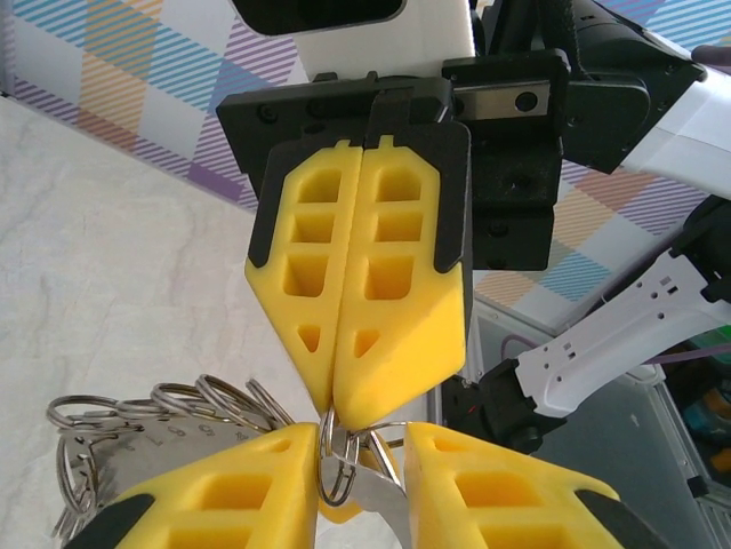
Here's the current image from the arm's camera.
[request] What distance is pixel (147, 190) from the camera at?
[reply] Estimated at 60.0 centimetres.
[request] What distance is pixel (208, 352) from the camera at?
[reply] Estimated at 48.7 centimetres.
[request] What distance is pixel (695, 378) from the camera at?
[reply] Estimated at 242.8 centimetres.
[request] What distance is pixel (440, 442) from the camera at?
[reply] Estimated at 8.0 centimetres.
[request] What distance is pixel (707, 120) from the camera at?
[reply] Estimated at 21.6 centimetres.
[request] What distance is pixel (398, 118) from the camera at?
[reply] Estimated at 11.1 centimetres.
